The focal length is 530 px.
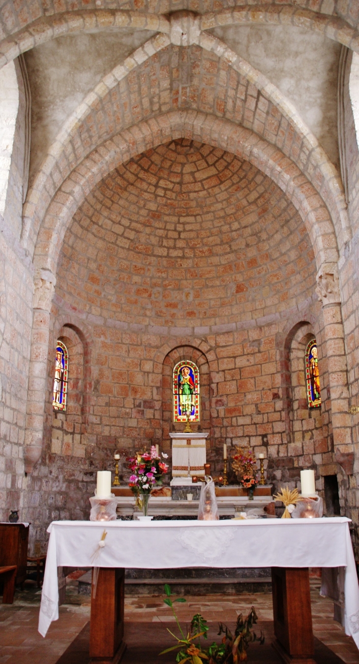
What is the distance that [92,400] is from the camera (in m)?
11.2

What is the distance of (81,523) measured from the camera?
3.89 m

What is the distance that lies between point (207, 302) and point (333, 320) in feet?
14.3

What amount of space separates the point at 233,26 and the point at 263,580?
8.31 meters

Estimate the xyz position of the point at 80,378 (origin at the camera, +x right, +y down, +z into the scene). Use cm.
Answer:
(-210, 98, 1125)

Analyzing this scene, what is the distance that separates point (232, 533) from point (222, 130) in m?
8.36

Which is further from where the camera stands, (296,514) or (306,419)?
(306,419)

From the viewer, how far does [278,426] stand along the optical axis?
438 inches

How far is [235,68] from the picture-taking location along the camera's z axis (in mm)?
8820

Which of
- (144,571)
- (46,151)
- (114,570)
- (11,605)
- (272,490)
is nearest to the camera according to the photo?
(114,570)

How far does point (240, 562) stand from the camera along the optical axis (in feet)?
12.4

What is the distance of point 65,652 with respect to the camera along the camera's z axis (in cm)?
408

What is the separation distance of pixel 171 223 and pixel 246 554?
9805mm

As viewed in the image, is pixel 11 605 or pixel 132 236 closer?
pixel 11 605

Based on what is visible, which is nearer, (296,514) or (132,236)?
(296,514)

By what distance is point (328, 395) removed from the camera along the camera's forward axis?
10.0 meters

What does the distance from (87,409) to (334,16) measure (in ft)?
26.7

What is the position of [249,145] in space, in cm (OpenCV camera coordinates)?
(131, -350, 1001)

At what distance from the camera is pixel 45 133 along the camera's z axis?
890cm

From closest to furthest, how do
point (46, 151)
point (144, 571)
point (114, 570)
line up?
1. point (114, 570)
2. point (144, 571)
3. point (46, 151)

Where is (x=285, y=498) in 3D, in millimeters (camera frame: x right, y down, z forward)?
(897, 1400, 4473)

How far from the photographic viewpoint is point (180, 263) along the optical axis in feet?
42.0

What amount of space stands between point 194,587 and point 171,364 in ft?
20.7
